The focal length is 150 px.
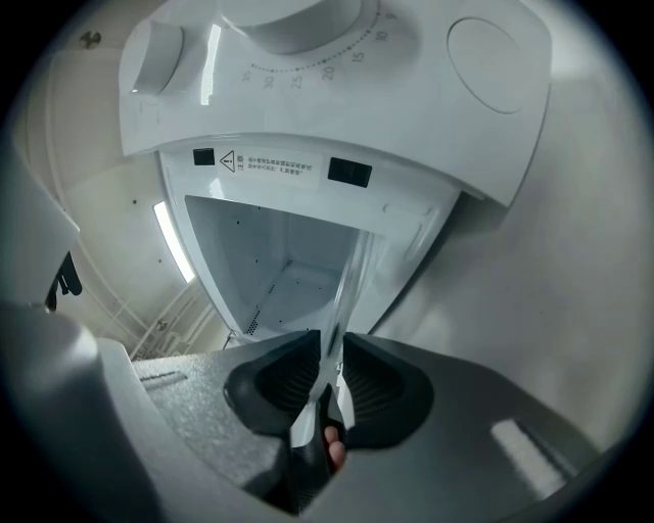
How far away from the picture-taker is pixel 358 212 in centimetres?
7.4

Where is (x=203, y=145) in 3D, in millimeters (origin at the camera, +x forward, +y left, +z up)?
(60, 72, 64)

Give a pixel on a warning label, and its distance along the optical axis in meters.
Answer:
(269, 167), 0.066 meters

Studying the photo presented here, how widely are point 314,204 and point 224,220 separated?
128 millimetres

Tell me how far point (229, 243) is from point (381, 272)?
17.0cm

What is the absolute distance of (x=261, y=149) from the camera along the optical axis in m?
0.06

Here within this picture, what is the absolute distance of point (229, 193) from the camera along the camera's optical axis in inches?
3.06

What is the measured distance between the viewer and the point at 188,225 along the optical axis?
10.0 centimetres

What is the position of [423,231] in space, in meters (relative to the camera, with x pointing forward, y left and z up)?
(0.074, -0.049, 0.015)

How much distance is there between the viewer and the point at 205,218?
114 mm

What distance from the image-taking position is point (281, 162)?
2.55 inches

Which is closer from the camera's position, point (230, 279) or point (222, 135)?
point (222, 135)

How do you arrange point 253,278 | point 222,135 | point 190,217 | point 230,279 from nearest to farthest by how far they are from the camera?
point 222,135, point 190,217, point 230,279, point 253,278

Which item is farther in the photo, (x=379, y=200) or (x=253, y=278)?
(x=253, y=278)

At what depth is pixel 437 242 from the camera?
95mm

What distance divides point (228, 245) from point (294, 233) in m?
0.21

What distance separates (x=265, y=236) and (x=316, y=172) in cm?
23.4

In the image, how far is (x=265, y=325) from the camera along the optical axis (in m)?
0.26
